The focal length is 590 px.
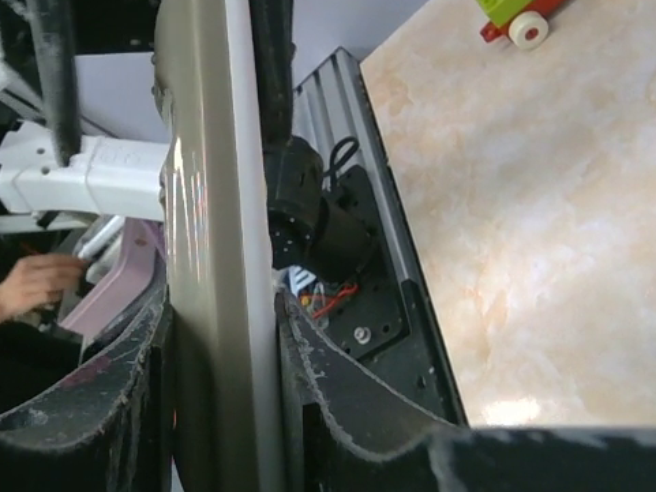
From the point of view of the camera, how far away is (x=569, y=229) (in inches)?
16.16

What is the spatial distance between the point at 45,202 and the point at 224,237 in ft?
1.294

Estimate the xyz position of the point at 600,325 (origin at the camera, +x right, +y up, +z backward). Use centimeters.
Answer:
(15.7, -4.6, -37.0)

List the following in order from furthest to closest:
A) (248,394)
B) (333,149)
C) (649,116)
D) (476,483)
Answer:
(333,149) > (649,116) > (248,394) > (476,483)

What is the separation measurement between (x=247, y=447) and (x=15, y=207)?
1.400 feet

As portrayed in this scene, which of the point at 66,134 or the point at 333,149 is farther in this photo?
the point at 333,149

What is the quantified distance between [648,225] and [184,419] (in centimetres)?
34.3

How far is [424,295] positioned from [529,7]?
24.3 centimetres

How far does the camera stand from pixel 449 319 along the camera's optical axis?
44.8 cm

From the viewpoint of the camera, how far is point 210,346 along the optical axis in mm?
112

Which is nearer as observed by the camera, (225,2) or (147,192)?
(225,2)

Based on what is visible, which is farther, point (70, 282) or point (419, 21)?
point (70, 282)

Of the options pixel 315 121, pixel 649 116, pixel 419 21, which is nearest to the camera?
pixel 649 116

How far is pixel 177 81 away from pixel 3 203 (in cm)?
39.5

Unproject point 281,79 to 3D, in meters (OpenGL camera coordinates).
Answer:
(-0.011, 0.039, -0.138)

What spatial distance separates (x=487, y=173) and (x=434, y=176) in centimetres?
5.3

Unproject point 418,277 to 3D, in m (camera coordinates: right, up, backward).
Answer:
(0.070, -0.025, -0.493)

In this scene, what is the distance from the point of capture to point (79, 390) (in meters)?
0.082

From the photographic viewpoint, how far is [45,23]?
0.408ft

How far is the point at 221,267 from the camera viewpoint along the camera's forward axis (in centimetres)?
11.6

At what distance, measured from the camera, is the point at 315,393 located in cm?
8.7

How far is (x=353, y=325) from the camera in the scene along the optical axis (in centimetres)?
50.1

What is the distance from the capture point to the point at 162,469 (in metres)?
0.096
